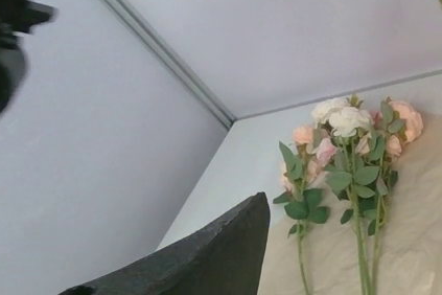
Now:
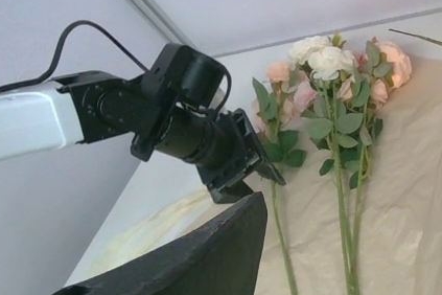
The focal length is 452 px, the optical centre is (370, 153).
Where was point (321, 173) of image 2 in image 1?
[342, 222]
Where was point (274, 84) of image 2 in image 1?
[299, 146]
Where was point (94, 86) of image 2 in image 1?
moved
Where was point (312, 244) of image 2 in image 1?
[335, 288]
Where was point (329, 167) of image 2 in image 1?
[349, 217]
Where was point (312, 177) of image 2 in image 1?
[334, 226]
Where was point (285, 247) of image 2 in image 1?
[309, 291]
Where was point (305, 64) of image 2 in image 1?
[326, 123]
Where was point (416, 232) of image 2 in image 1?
[429, 274]
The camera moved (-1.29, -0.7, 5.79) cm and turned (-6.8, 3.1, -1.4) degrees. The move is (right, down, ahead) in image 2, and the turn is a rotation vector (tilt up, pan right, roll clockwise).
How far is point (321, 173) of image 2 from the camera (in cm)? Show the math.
In image 1: (342, 222)
Lens distortion: small
Without the rotation = (342, 222) rotated by (6.8, -3.1, 1.4) degrees = (317, 167)
Shift in y = 167 - 173 = -6 px, too small to triangulate
Depth by eye ≈ 63.2 cm
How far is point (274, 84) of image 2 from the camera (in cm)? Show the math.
In image 1: (299, 146)
Lens distortion: small
Without the rotation = (299, 146) rotated by (6.8, -3.1, 1.4) degrees = (274, 90)
Shift in y = 90 - 84 = 6 px, too small to triangulate
Depth by eye ≈ 73.9 cm
